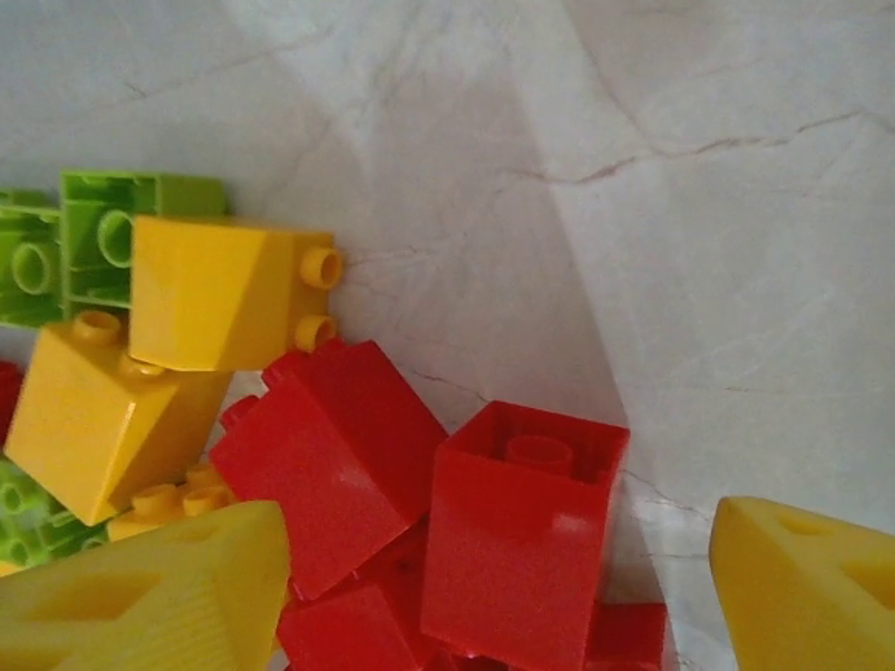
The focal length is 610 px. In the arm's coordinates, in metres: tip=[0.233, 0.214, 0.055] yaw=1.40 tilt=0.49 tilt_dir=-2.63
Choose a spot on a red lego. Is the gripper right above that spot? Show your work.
Red lego: at (523, 481)
Spot straight below the gripper: (521, 498)
Error right in the image ~ 0.000 m
Error up in the image ~ 0.003 m
Image right, in the arm's axes = (cos(yaw), sin(yaw)) = (cos(1.40), sin(1.40)) = (0.170, 0.985)
Image up, in the arm's axes = (-sin(yaw), cos(yaw)) = (-0.985, 0.170)
Move = error right * image right + error up * image up = 0.000 * (0.170, 0.985) + 0.003 * (-0.985, 0.170) = (-0.003, 0.001) m
Goal = tip + move = (0.233, 0.214) + (-0.003, 0.001) = (0.230, 0.215) m
Length of the move = sqrt((-0.003)**2 + 0.001**2) = 0.003 m
Lined up (within 0.02 m)? 0.003 < 0.02, so yes
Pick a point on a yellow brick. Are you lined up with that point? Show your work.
Yellow brick: at (108, 427)
Spot straight below the gripper: (521, 498)
Error right in the image ~ -0.097 m
Error up in the image ~ 0.005 m
Image right, in the arm's axes = (cos(yaw), sin(yaw)) = (cos(1.40), sin(1.40)) = (0.170, 0.985)
Image up, in the arm's axes = (-sin(yaw), cos(yaw)) = (-0.985, 0.170)
Move = error right * image right + error up * image up = -0.097 * (0.170, 0.985) + 0.005 * (-0.985, 0.170) = (-0.021, -0.095) m
Goal = tip + move = (0.233, 0.214) + (-0.021, -0.095) = (0.212, 0.119) m
Length of the move = sqrt((-0.021)**2 + (-0.095)**2) = 0.097 m
Lined up (within 0.02 m)? 0.097 >= 0.02, so no
